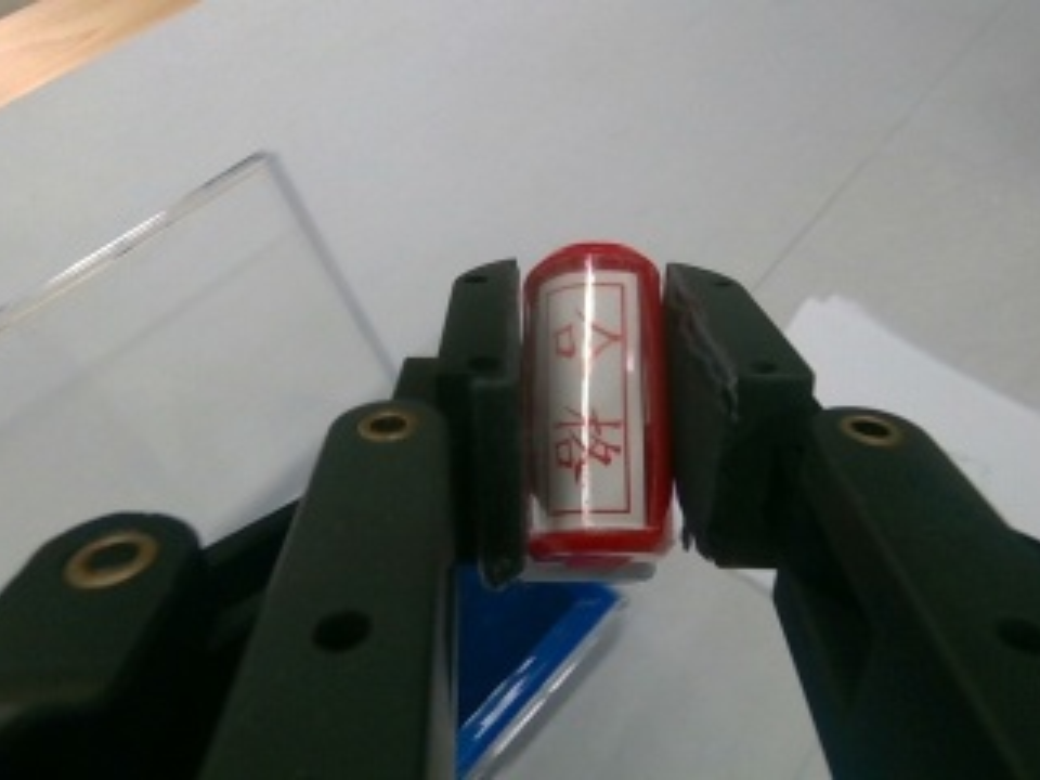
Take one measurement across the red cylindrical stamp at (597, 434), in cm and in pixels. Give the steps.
Physical span ~ 5.0 cm
Edge pixels: (592, 244), (602, 576)
Apparent span = sqrt((602 - 592)**2 + (576 - 244)**2) = 332 px
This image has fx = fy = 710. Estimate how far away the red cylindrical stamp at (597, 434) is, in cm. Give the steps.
Depth = focal length * physical span / apparent span = 710 * 5.0 / 332 = 10.7 cm
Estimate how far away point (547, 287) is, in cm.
11.0
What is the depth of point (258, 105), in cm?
30.4
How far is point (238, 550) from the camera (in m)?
0.074
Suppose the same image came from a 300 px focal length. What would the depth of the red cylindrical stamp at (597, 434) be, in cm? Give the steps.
Depth = focal length * physical span / apparent span = 300 * 5.0 / 332 = 4.5 cm
